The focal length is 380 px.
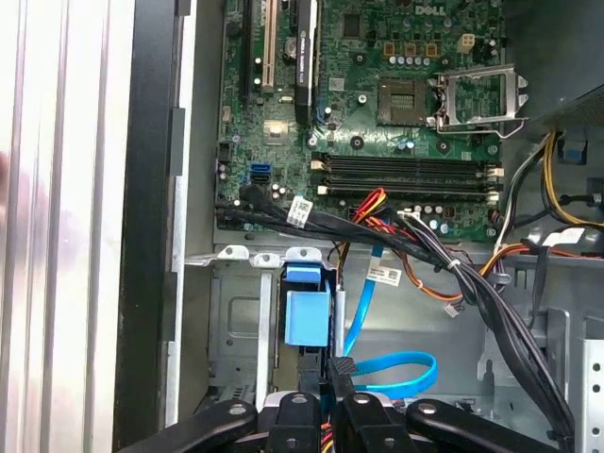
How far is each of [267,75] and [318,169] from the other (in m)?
0.092

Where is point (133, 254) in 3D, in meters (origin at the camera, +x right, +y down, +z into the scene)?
(-0.074, 0.011, 0.166)

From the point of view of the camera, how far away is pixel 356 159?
318 mm

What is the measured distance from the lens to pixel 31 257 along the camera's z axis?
0.344m

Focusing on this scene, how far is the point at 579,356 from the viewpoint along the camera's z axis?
179 mm

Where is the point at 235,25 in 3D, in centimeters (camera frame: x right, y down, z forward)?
(-5.6, -18.0, 32.6)

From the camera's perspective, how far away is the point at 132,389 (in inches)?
6.48

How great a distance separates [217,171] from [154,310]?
6.88 inches

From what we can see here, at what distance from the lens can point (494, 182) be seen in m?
0.312

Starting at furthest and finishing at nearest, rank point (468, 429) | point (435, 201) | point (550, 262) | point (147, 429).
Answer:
point (435, 201), point (550, 262), point (147, 429), point (468, 429)

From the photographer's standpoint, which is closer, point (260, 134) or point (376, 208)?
point (376, 208)

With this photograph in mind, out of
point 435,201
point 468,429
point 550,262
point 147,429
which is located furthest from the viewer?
point 435,201

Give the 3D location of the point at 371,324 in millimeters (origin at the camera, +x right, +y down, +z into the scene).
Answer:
(65, 84, 338)

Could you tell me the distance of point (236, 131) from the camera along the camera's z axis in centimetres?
32.6

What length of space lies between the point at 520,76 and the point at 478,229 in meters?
0.128

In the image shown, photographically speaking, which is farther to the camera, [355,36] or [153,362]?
[355,36]

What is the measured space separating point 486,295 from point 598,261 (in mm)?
66

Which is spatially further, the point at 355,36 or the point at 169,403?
the point at 355,36

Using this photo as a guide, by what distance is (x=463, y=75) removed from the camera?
1.043 feet

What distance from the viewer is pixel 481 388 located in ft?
1.095

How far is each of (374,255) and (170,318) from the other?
0.159 meters

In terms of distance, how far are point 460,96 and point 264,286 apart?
0.839 ft

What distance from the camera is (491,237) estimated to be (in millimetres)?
322
